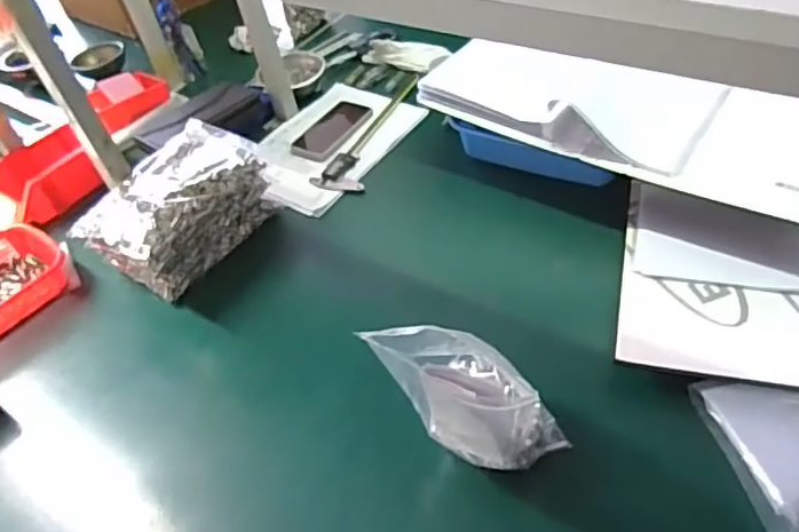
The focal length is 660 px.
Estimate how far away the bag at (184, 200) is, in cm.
95.5
